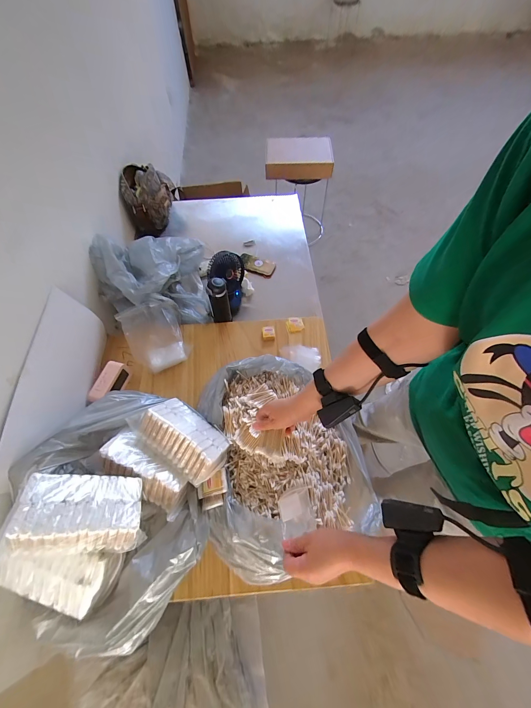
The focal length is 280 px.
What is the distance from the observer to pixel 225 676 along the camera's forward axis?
0.868m

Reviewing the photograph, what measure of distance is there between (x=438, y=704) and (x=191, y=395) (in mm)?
1319

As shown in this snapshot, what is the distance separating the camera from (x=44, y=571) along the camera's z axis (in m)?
0.521

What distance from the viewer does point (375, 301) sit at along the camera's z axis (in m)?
1.719

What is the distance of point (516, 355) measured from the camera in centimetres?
23.8

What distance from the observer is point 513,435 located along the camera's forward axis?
0.267 m

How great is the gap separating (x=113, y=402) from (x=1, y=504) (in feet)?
0.927

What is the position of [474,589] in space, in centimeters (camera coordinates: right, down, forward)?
(21.9, 24.7, 29.4)

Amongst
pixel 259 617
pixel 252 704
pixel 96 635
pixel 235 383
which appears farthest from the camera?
pixel 259 617

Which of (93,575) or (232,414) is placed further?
(232,414)

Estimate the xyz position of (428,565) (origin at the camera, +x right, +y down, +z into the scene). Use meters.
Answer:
(0.192, 0.249, 0.330)

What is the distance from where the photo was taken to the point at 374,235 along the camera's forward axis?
2007mm

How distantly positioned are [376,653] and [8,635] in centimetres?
115.1

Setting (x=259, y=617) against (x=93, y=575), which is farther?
(x=259, y=617)

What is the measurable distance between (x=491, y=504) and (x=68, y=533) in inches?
26.07

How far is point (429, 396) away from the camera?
0.484m

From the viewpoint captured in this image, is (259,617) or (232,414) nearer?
(232,414)

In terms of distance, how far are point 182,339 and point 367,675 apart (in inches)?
52.29

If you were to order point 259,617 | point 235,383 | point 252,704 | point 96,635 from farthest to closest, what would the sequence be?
point 259,617, point 252,704, point 235,383, point 96,635

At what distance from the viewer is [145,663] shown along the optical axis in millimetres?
849

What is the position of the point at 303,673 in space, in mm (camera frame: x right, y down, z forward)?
(132, 1116, 979)

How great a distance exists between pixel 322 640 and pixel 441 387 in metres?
1.175

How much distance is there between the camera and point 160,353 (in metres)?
0.916
